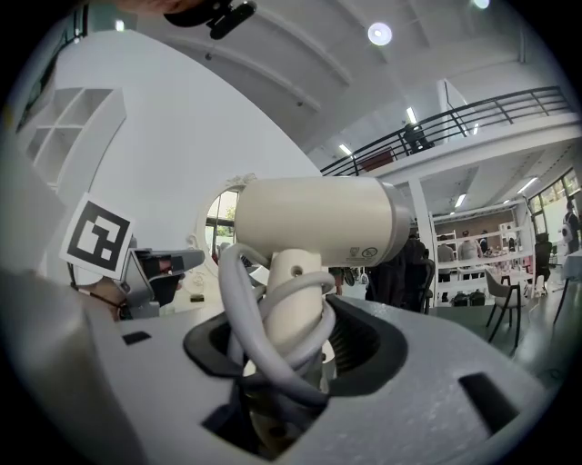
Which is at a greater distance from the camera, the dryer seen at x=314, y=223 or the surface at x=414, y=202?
surface at x=414, y=202
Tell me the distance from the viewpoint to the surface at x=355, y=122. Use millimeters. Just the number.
3463
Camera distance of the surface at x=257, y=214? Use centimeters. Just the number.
9.6
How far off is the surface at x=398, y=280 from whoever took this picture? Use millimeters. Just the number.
715
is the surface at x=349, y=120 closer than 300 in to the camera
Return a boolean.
true
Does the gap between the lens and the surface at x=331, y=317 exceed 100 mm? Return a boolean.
false
